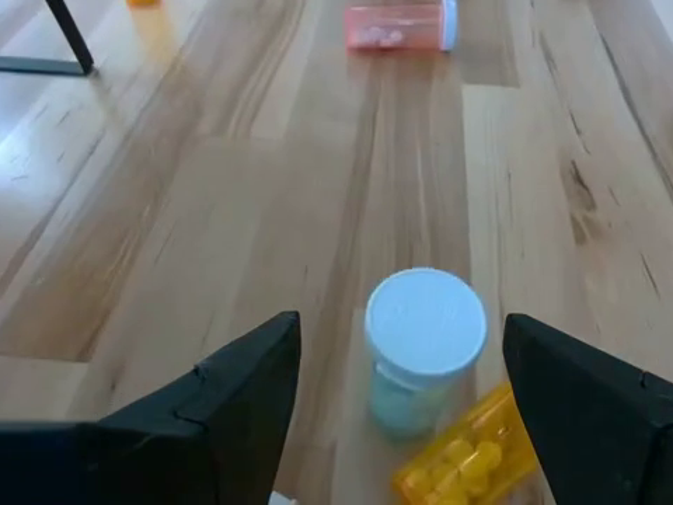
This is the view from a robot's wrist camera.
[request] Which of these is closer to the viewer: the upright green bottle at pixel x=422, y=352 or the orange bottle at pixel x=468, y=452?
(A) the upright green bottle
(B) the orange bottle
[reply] (A) the upright green bottle
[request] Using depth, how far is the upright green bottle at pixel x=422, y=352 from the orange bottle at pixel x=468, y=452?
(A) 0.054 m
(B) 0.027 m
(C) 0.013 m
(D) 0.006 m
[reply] (A) 0.054 m
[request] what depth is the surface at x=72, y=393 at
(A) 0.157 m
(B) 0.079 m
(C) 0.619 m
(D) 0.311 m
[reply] (A) 0.157 m
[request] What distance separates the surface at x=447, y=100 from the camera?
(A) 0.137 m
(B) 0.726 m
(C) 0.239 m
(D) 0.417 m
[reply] (C) 0.239 m
